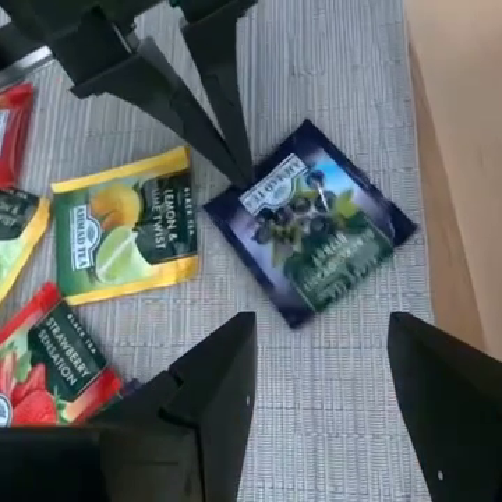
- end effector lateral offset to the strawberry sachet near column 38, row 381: 5 inches to the left
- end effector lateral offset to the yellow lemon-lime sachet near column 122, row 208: 4 inches to the left
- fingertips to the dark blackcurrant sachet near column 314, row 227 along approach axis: 4 inches
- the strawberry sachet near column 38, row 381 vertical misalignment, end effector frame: 3 inches down
